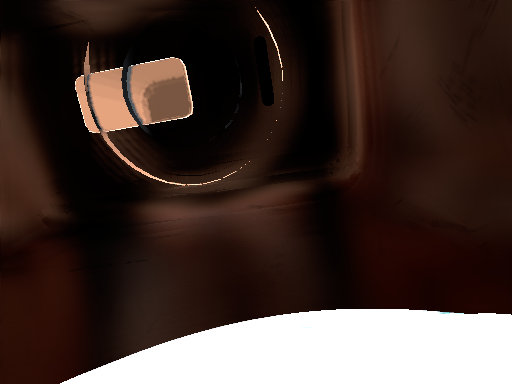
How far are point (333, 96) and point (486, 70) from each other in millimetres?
36

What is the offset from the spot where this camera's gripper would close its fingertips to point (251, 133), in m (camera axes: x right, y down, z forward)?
(0.005, 0.007, -0.097)

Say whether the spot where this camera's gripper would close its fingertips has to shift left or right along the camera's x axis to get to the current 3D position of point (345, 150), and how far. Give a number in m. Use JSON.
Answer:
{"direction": "right", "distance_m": 0.024}

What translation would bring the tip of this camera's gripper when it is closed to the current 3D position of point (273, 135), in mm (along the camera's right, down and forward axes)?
(9, 7, -97)

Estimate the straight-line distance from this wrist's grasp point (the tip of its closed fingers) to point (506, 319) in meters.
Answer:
0.22

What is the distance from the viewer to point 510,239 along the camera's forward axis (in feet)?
0.06

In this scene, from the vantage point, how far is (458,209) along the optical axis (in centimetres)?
2.6

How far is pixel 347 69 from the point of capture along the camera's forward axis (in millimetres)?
53

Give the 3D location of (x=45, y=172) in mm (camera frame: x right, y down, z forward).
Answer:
(-45, -4, 61)

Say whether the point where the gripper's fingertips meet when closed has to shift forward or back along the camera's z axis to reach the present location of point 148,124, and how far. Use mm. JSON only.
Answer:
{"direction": "back", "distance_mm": 96}

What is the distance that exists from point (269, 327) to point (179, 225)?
0.02 meters

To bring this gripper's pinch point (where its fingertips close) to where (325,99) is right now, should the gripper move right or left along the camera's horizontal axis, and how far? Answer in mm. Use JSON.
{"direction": "right", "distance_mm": 20}

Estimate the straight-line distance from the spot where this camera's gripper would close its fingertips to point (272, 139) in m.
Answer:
0.10

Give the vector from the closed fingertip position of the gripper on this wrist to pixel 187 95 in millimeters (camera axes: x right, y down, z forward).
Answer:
(-9, -1, -99)

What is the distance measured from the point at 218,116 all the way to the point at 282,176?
1.9cm

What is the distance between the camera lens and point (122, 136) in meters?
0.06

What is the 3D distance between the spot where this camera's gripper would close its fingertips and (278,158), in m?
0.10

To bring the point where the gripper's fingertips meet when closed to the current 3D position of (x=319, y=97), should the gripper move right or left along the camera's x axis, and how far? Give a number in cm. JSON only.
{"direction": "right", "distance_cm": 1.8}
